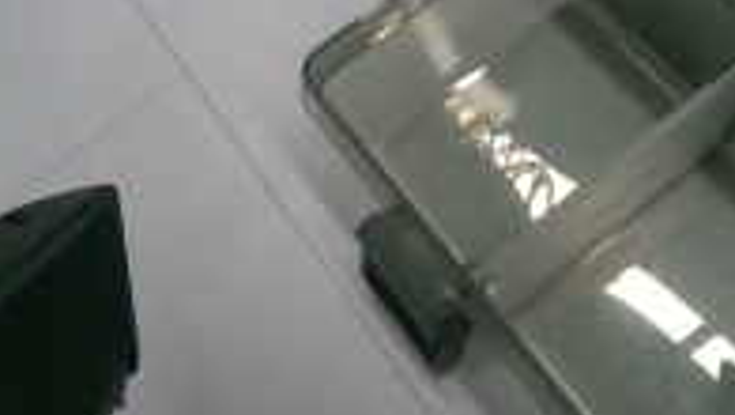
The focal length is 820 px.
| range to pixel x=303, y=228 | 18 cm |
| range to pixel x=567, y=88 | 17 cm |
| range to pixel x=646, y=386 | 15 cm |
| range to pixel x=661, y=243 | 16 cm |
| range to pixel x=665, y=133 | 13 cm |
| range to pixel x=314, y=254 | 18 cm |
